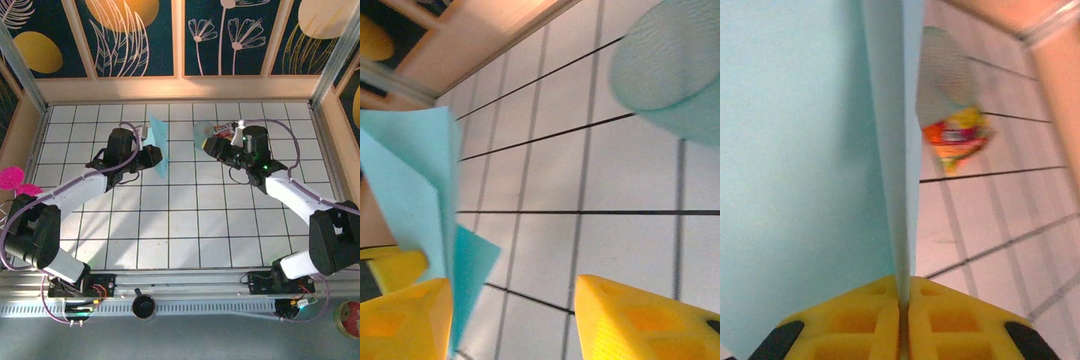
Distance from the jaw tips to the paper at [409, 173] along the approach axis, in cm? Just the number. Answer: 13.0
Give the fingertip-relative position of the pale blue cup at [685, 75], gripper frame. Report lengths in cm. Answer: right: 9.8, up: 5.3, forward: 10.6
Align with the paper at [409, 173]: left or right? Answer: left
